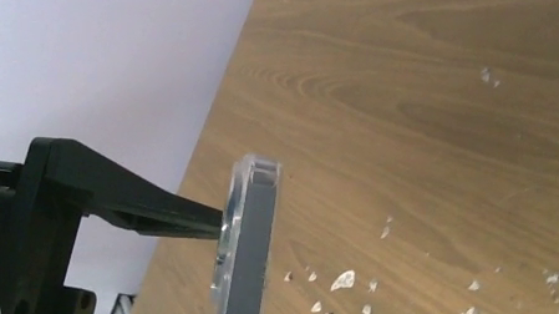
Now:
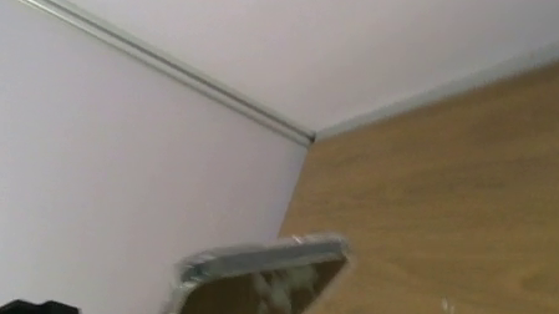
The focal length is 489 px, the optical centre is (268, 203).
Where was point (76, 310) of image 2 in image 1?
moved
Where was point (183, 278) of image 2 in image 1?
moved
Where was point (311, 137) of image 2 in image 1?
out of view
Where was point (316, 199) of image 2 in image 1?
out of view
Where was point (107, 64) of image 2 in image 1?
out of view
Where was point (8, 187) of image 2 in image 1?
out of view
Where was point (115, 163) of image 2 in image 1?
out of view
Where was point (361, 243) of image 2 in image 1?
out of view
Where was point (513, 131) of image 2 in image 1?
out of view
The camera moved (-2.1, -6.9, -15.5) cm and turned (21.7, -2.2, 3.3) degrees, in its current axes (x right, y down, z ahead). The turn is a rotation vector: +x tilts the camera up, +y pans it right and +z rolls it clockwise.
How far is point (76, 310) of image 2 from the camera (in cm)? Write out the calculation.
Same point in image 1: it moved, so can't triangulate
Depth by eye ≈ 28.4 cm
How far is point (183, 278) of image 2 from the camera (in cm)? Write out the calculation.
Same point in image 1: it moved, so can't triangulate
Depth by eye ≈ 17.4 cm
